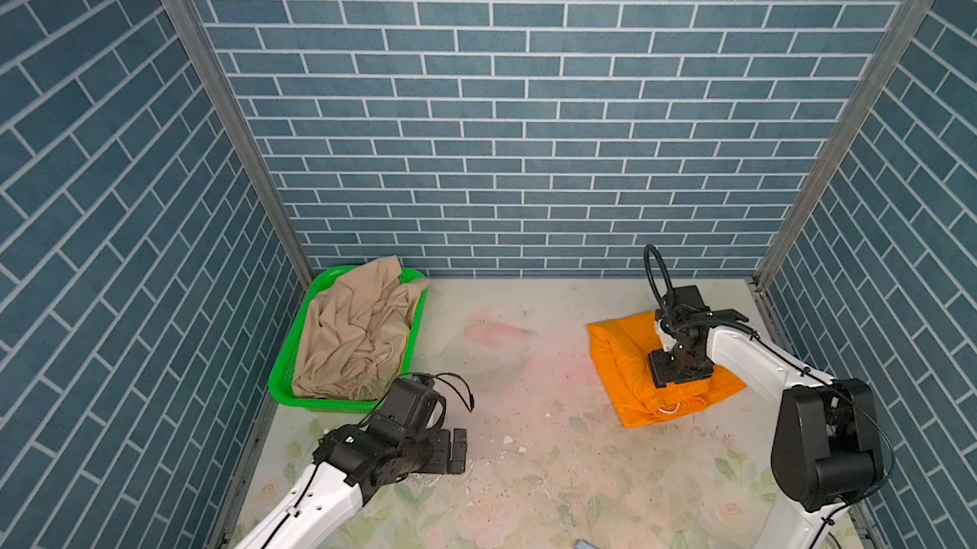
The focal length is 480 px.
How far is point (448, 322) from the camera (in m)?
1.160
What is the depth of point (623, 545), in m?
0.827
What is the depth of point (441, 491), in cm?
89.0
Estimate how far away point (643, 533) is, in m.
0.840
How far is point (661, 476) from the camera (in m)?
0.907
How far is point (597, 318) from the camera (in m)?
1.177
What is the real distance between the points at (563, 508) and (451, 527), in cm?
20.4
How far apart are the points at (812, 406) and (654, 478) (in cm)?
45.2
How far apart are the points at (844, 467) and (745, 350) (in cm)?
17.6
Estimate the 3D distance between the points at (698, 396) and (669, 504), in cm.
23.0
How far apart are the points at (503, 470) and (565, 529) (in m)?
0.155
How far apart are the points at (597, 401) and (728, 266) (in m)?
0.557
